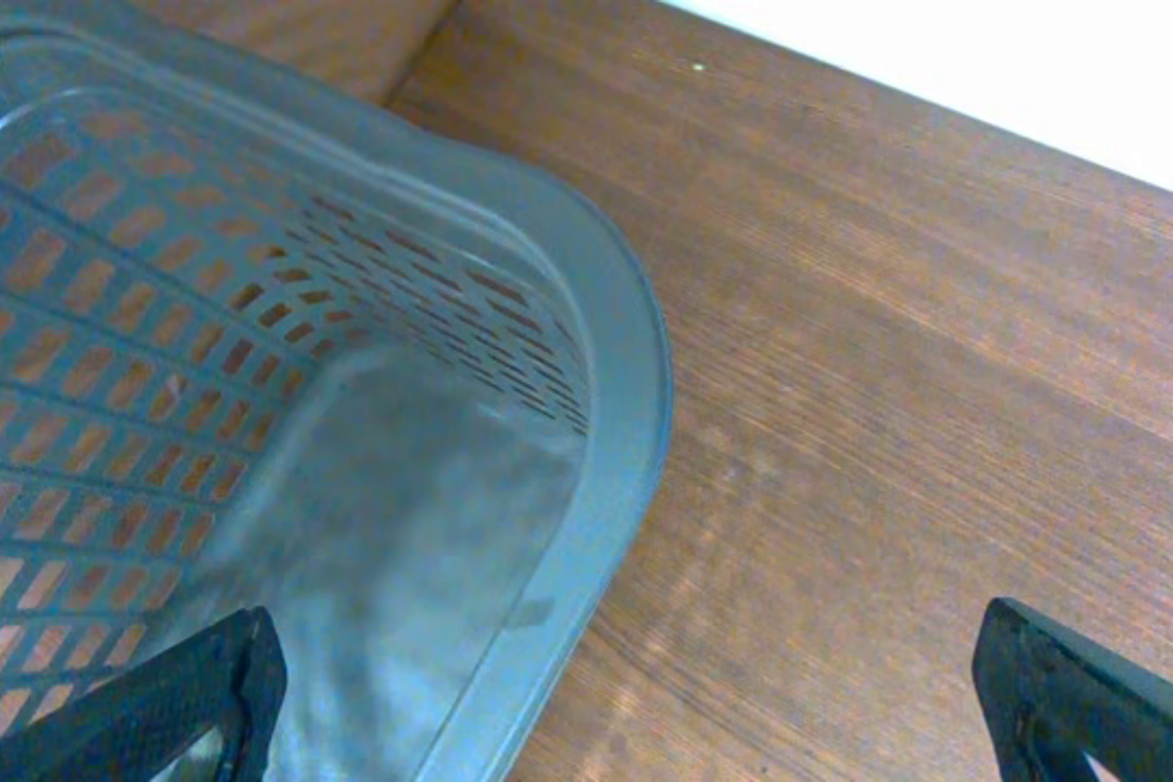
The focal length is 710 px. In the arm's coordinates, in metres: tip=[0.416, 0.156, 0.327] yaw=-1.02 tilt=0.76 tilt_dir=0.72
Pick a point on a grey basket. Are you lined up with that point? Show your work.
Grey basket: at (220, 242)
Spot straight below the gripper: (721, 611)
Offset right in the image ~ -0.240 m
Offset up in the image ~ 0.177 m
Image right, in the arm's axes = (cos(yaw), sin(yaw)) = (cos(-1.02), sin(-1.02)) = (0.523, -0.852)
Image up, in the arm's axes = (-sin(yaw), cos(yaw)) = (0.852, 0.523)
Move = offset right * image right + offset up * image up = -0.240 * (0.523, -0.852) + 0.177 * (0.852, 0.523) = (0.025, 0.297) m
Target = tip + move = (0.416, 0.156) + (0.025, 0.297) = (0.441, 0.453) m
Distance to move = sqrt(0.025**2 + 0.297**2) = 0.298 m
Lined up (within 0.02 m)? 0.298 >= 0.02, so no
